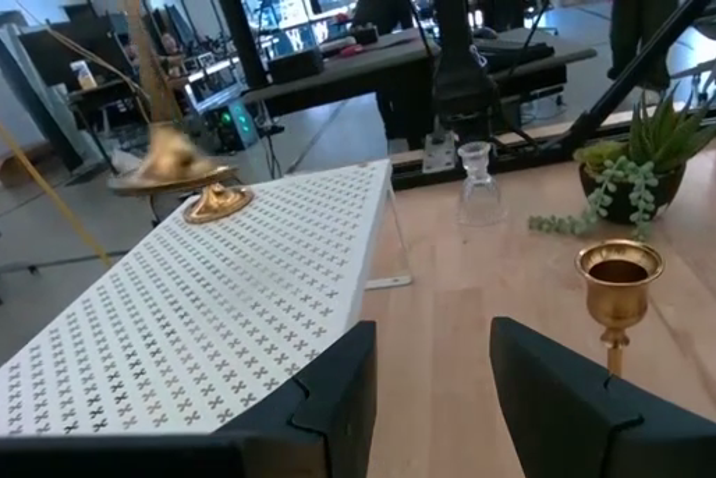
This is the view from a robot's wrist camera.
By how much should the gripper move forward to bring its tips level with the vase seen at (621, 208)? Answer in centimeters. About 35.2 centimeters.
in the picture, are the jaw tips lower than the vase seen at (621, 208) Yes.
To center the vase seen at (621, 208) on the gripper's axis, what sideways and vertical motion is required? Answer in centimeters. 22.8 centimeters to the right and 5.6 centimeters down.
